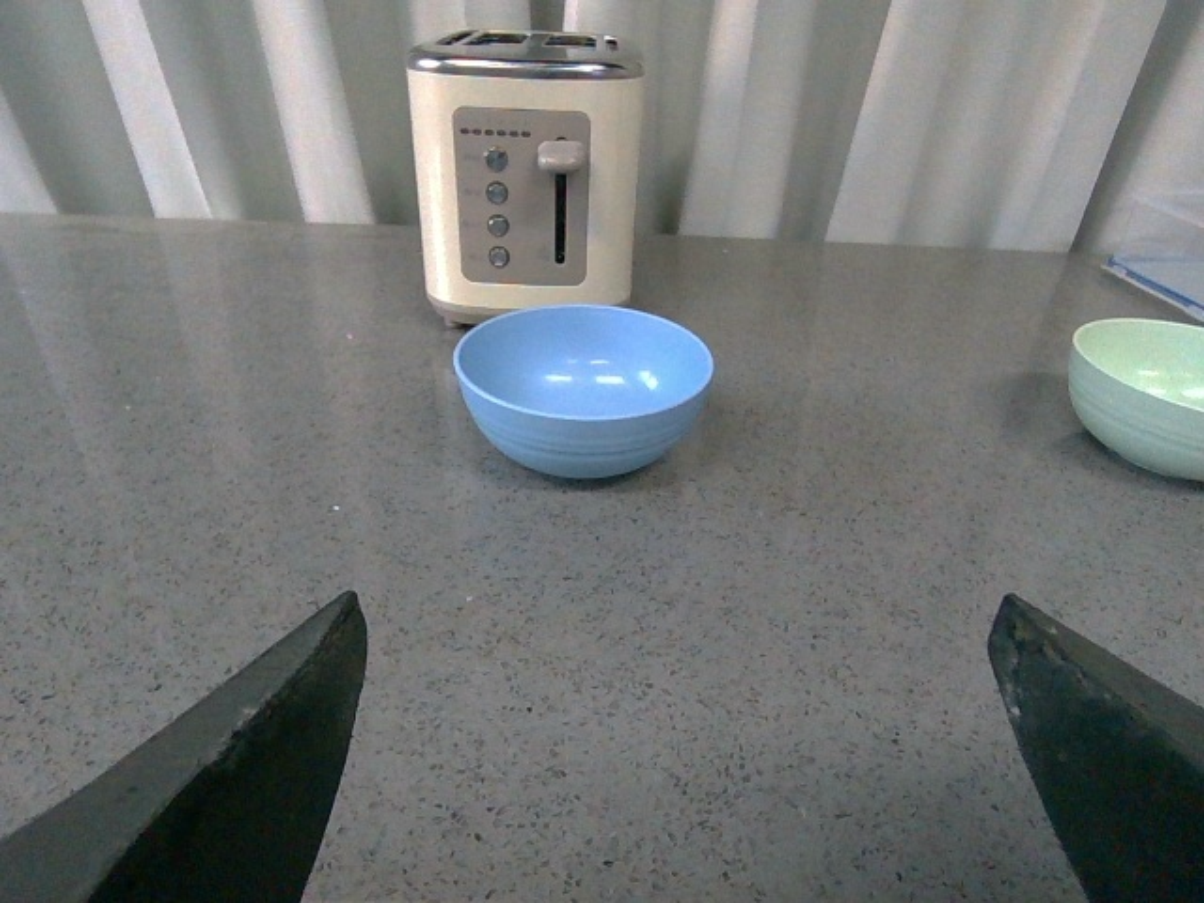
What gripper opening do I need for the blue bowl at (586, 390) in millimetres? About 118 millimeters.
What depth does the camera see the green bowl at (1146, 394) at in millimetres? About 381 millimeters.
